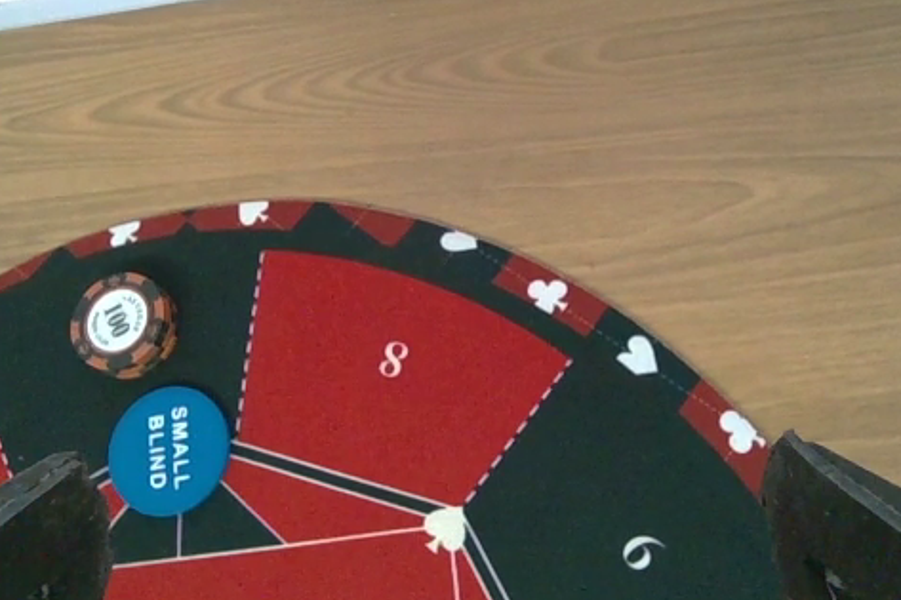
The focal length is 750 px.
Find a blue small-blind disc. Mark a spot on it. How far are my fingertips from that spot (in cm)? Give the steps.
Where the fingertips would meet: at (435, 491), depth ≈ 9.6 cm
Blue small-blind disc: at (168, 452), depth ≈ 28.5 cm
Ahead = object depth - fingertip depth = 28.5 - 9.6 = 18.9 cm
Right of the fingertips ≈ -10.1 cm
Down from the fingertips ≈ 5.0 cm
Total distance = √(ahead² + right² + down²) = √(18.9² + (-10.1)² + 5.0²) = 22.0 cm
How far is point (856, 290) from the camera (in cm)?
27.6
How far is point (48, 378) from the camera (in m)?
0.308
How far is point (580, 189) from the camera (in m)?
0.308
